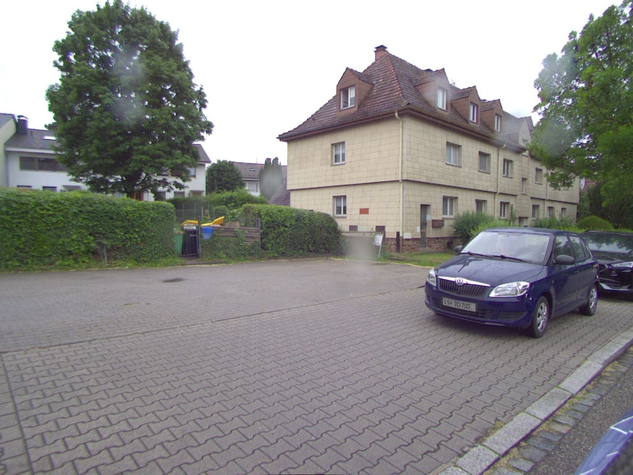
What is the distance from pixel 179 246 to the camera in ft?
45.8

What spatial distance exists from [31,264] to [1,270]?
644mm

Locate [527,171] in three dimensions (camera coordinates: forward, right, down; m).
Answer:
(27.31, 14.49, -4.34)

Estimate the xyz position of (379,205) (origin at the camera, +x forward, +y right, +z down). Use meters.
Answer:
(18.61, 2.96, -1.45)

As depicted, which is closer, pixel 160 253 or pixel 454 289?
pixel 454 289

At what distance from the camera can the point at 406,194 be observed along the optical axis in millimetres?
17563

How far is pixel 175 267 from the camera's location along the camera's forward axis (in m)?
11.9

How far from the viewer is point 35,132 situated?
40270 millimetres

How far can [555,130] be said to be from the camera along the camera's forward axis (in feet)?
44.3

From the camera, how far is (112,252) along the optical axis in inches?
463

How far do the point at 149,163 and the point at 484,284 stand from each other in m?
24.4

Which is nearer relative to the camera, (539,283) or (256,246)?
(539,283)

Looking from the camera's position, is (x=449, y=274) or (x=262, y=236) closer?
(x=449, y=274)

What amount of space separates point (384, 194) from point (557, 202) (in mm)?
21937

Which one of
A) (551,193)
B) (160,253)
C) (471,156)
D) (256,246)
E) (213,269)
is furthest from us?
(551,193)

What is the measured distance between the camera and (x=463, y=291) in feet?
17.8

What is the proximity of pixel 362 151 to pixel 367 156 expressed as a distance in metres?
0.41

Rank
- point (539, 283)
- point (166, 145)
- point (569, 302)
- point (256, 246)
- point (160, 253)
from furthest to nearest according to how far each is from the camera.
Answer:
point (166, 145), point (256, 246), point (160, 253), point (569, 302), point (539, 283)

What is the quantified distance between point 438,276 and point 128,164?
25.5m

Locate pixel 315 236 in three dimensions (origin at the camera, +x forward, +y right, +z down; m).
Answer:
(17.29, -0.02, -0.05)

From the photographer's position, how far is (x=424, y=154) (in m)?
18.2

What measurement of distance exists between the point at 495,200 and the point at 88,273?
22.1 metres

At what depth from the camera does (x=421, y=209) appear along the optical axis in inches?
724
